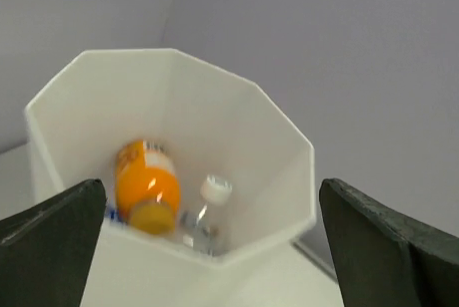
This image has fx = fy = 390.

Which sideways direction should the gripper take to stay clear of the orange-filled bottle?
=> right
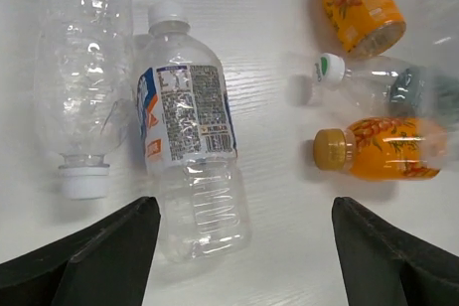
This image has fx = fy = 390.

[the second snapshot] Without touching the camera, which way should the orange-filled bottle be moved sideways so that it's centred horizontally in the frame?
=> left
